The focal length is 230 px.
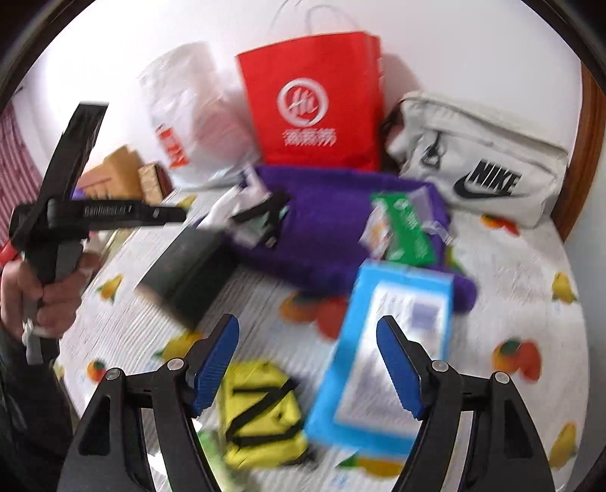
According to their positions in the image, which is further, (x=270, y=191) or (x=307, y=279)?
(x=270, y=191)

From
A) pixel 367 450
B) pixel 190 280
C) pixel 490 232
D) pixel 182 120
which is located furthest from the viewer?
pixel 182 120

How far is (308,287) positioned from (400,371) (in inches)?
7.21

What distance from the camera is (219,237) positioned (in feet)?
0.88

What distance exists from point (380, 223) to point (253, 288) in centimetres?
17.0

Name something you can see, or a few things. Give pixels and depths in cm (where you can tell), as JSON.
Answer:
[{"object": "purple cloth", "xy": [322, 227], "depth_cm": 33.3}, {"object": "small yellow bag", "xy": [265, 413], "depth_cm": 16.8}, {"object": "blue box", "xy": [379, 365]}]

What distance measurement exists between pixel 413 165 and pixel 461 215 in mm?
115

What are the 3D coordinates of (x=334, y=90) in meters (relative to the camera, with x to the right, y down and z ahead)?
(0.041, -0.253, 0.288)

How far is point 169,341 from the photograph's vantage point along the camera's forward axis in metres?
0.24

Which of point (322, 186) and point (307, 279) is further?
point (322, 186)

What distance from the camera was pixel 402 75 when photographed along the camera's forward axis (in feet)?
1.03

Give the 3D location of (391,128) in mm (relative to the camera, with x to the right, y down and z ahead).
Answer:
(152, -233, 359)

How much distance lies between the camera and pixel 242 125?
0.43m

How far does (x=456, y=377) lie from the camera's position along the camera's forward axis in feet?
0.20

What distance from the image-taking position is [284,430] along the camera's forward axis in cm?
15.4

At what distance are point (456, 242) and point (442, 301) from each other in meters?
0.16

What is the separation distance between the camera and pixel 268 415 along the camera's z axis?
16.7 centimetres

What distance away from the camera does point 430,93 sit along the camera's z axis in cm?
25.3
